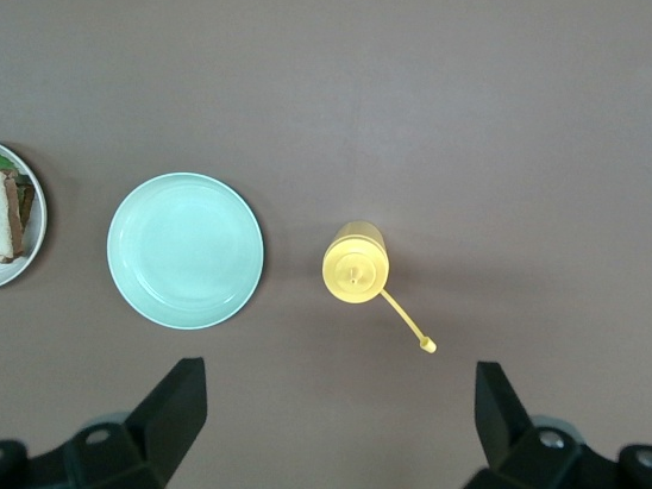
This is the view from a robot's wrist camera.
Project the fingertip-to-yellow squeeze bottle vector onto the approach axis: how long is it, in cm? Return JSON.
=> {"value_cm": 25.9}
Determine whether the gripper is lined up with the yellow squeeze bottle to a tolerance of 1.2 cm. Return JSON.
=> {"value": false}
